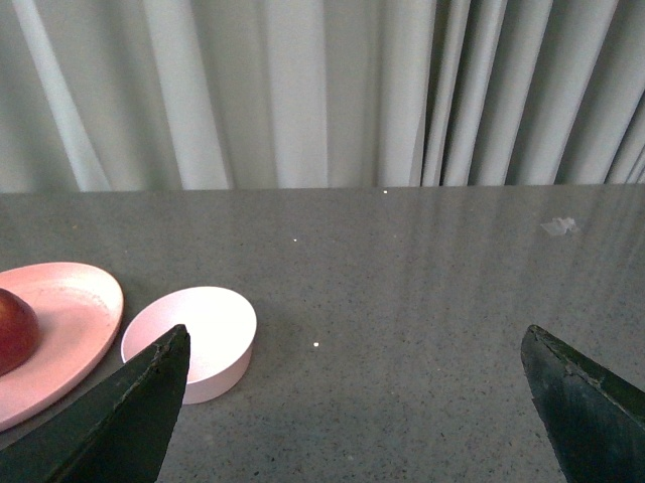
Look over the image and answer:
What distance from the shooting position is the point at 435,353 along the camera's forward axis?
0.40m

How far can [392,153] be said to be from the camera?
680 millimetres

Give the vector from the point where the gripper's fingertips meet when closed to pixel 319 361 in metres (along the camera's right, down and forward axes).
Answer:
(-0.011, 0.089, 0.286)

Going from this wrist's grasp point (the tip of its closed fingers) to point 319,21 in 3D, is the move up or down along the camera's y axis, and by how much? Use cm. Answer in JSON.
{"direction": "up", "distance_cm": 34.3}

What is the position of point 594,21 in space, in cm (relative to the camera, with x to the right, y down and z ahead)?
(37.6, -31.3, 55.2)

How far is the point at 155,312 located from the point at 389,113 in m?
0.46

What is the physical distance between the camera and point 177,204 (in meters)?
0.66

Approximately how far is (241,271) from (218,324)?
4.13 inches

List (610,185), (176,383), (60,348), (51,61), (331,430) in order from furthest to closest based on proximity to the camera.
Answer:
(610,185)
(51,61)
(60,348)
(331,430)
(176,383)

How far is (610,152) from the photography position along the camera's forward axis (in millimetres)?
670

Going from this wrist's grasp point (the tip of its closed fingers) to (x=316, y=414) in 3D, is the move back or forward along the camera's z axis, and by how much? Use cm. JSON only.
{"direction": "forward", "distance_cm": 24.0}

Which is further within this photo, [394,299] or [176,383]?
[394,299]

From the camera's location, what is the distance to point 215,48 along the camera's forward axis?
60.9 centimetres

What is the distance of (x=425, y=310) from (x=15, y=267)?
0.53 m

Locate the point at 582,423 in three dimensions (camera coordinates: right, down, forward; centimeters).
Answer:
(5.2, 3.6, 8.0)

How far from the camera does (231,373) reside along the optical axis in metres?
0.35

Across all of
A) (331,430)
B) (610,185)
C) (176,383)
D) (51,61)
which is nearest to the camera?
(176,383)

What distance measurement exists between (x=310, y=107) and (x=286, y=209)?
169mm

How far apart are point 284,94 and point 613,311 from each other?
0.53m

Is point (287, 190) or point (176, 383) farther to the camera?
point (287, 190)

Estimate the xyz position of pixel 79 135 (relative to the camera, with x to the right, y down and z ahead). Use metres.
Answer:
(-0.402, -0.184, 0.656)

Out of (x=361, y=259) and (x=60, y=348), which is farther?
(x=361, y=259)

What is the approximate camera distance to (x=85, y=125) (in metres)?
0.64

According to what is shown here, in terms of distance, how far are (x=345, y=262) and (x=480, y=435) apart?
261 mm

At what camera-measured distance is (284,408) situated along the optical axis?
1.132 feet

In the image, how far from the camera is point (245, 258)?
21.01 inches

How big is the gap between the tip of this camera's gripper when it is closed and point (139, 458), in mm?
53
